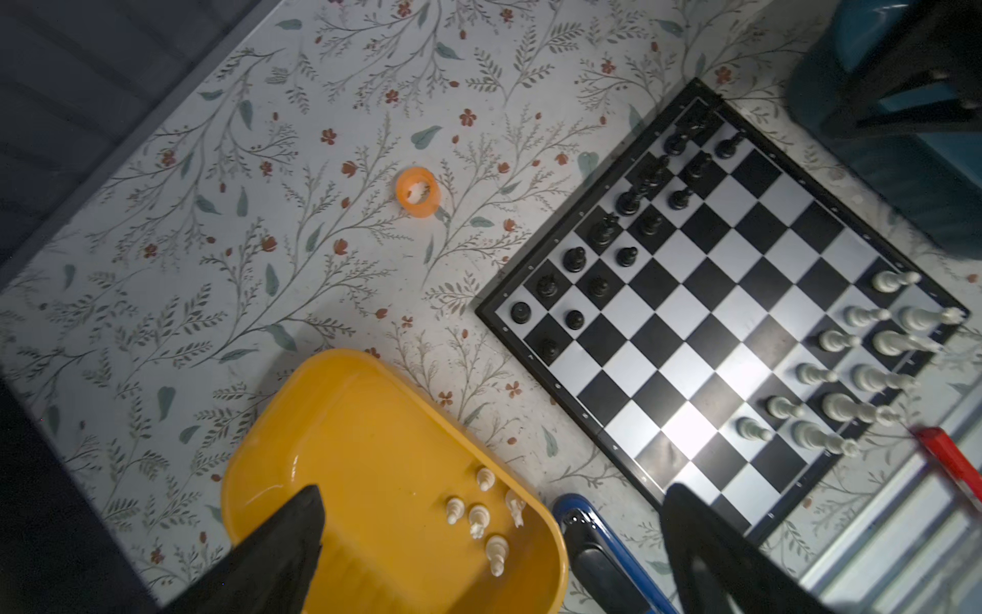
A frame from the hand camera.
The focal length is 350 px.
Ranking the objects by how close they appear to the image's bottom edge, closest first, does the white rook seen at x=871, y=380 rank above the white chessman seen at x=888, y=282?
yes
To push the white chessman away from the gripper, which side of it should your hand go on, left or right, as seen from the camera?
left
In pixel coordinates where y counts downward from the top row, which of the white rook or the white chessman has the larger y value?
the white rook
